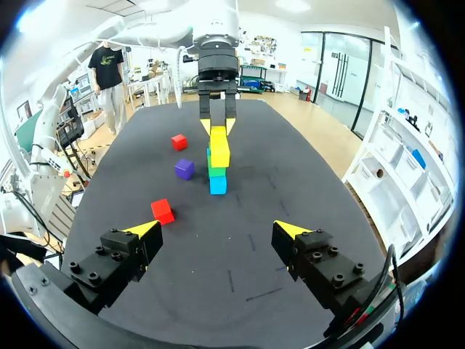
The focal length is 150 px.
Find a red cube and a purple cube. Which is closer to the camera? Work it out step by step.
Red cube: at (160, 207), depth ≈ 23.5 cm
Purple cube: at (184, 167), depth ≈ 31.1 cm
Compare the depths: 23.5 < 31.1
Answer: red cube
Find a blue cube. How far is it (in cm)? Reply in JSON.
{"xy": [219, 183], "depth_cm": 28.6}
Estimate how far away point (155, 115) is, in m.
0.59
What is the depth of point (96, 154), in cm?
166.1
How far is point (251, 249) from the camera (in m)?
0.22
